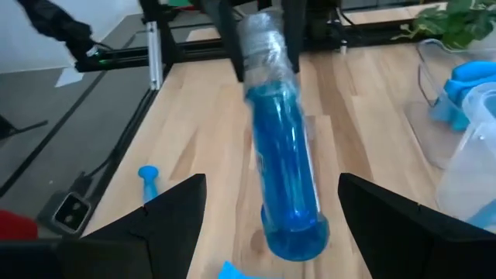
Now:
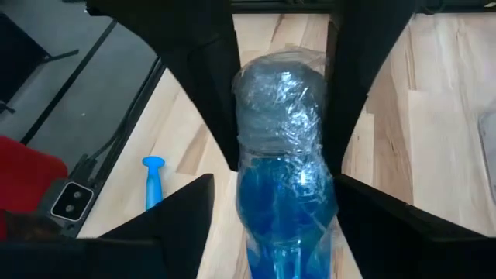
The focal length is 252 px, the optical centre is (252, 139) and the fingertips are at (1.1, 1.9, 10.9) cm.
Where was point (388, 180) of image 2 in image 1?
[349, 159]
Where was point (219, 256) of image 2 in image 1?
[216, 242]
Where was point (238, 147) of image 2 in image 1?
[242, 63]
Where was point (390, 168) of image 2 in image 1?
[349, 151]
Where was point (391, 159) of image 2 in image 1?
[349, 144]
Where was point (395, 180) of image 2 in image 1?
[355, 158]
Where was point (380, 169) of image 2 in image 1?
[342, 152]
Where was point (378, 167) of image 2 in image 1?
[340, 150]
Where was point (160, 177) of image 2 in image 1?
[156, 183]
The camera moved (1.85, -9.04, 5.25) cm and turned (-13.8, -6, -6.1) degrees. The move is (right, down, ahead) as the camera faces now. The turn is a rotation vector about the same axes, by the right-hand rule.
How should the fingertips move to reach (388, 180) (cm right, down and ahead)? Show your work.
In image 1: (349, 159)
Lens distortion: small
With the camera's turn undone = (349, 159) rotated by (13.8, 6, 6.1) degrees = (382, 110)
Shift in y = 110 - 180 = -70 px
Pixels from centre = 110 - 139 = -29 px
Depth = (focal length · move down - pixels from centre · move ahead) / shift = (252 · (-9.04) - (-29) · 5.25) / (-70) = (-2278.08 - (-152.25)) / (-70) = -2125.83 / (-70) = 30.4 cm
Right of the camera ≈ 16.5 cm
Down from the camera ≈ 5.1 cm
From the fingertips = (right, down, depth) - fingertips = (16.5, 5.1, 30.4) - (1.1, 1.9, 10.9) = (15.4, 3.2, 19.5) cm
If I closed now, would that point be between the fingertips? no
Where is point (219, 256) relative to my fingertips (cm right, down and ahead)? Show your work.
In image 1: (216, 242)
Lens distortion: small
With the camera's turn undone = (216, 242) rotated by (13.8, 6, 6.1) degrees = (237, 173)
Shift in y = 173 - 256 = -83 px
Pixels from centre = 173 - 139 = 34 px
Depth = (focal length · move down - pixels from centre · move ahead) / shift = (252 · (-9.04) - 34 · 5.25) / (-83) = (-2278.08 - 178.5) / (-83) = -2456.58 / (-83) = 29.6 cm
Right of the camera ≈ -3.9 cm
Down from the camera ≈ 13.9 cm
From the fingertips = (right, down, depth) - fingertips = (-3.9, 13.9, 29.6) - (1.1, 1.9, 10.9) = (-5.0, 12.0, 18.7) cm
If I closed now, would that point be between the fingertips? no
